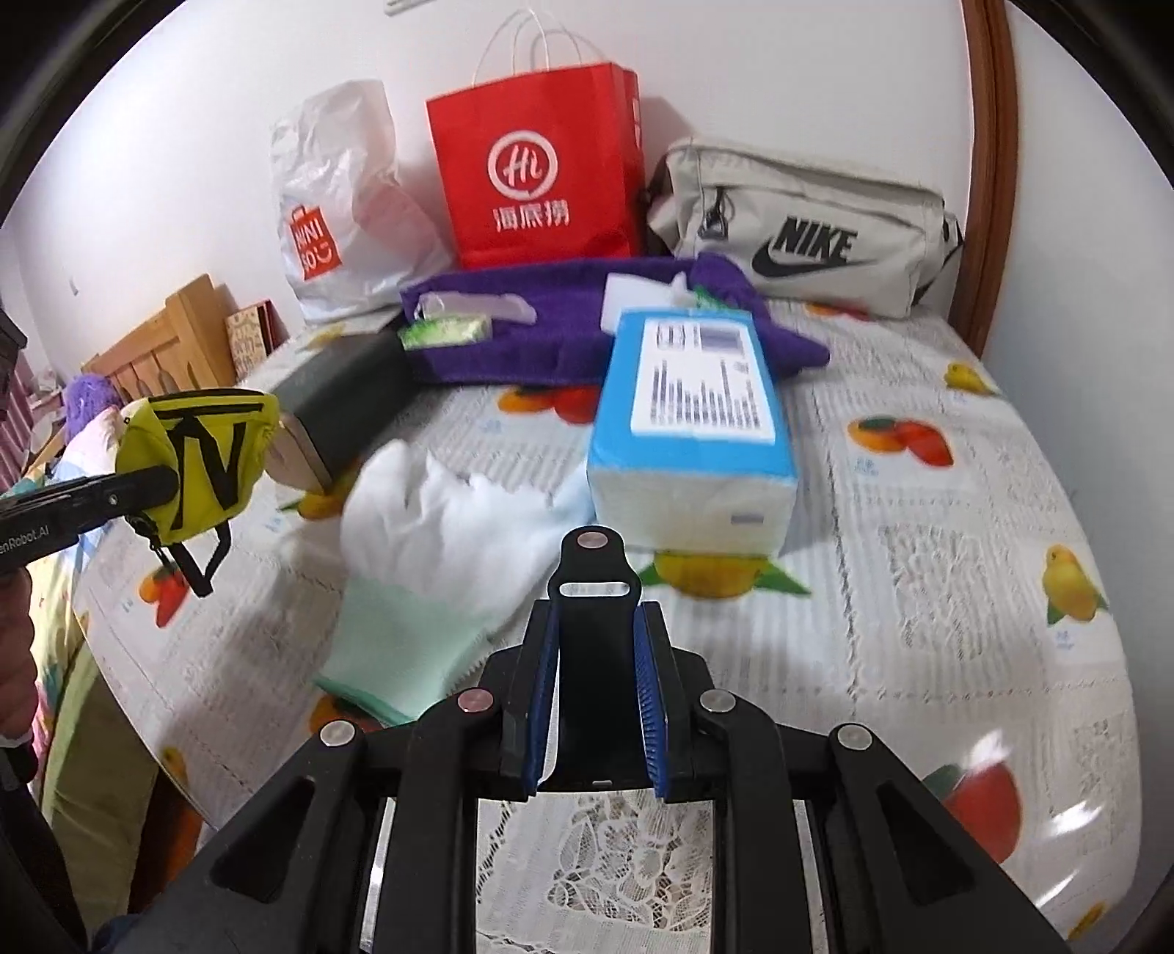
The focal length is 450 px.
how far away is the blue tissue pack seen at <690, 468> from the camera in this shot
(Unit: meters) About 0.178 meters
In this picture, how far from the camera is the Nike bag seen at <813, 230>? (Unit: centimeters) About 37.3 centimeters
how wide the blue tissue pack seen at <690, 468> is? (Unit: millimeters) About 87 millimeters
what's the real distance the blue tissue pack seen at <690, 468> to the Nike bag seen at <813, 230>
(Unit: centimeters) About 38.3 centimeters
